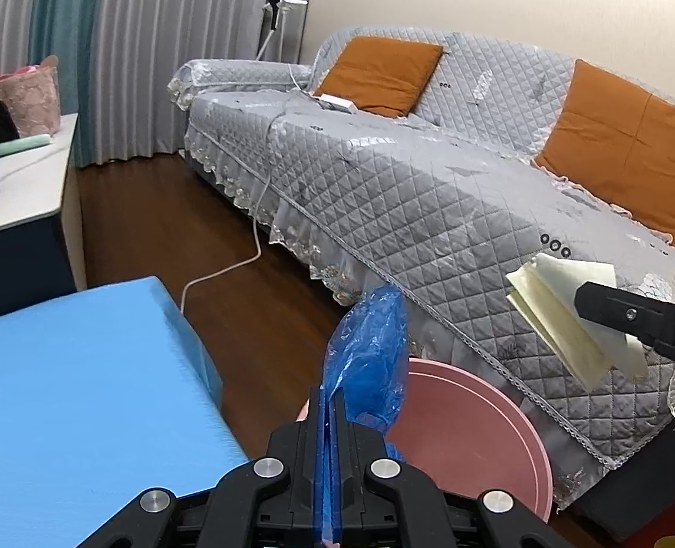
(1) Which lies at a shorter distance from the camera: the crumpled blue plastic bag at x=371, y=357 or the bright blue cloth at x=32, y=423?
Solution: the crumpled blue plastic bag
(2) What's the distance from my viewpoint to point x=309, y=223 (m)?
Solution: 0.857 m
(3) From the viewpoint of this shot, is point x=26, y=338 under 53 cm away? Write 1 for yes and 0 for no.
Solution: 1
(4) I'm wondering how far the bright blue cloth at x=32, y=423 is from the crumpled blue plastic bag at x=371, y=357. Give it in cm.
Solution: 26.9 cm
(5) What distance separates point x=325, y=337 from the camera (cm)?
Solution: 81.6 cm
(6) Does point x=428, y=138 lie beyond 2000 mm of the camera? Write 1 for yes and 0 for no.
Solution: 0
